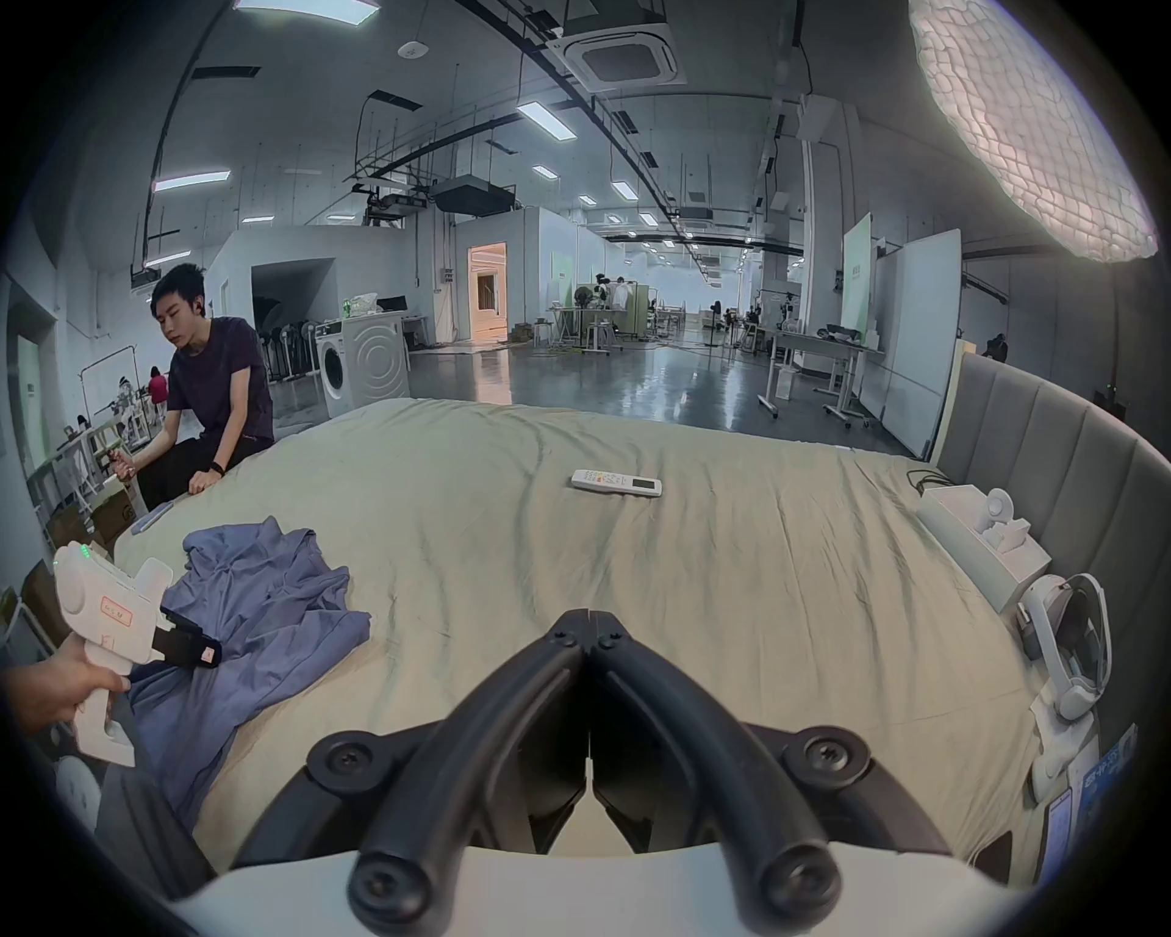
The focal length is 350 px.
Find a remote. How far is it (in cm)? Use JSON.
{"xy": [612, 483], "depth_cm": 60.1}
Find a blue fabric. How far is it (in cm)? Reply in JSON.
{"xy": [294, 610], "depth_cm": 30.0}
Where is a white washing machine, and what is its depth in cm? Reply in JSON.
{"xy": [360, 349], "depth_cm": 217.1}
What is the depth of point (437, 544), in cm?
45.3
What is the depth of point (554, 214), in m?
6.042
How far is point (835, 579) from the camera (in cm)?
37.5
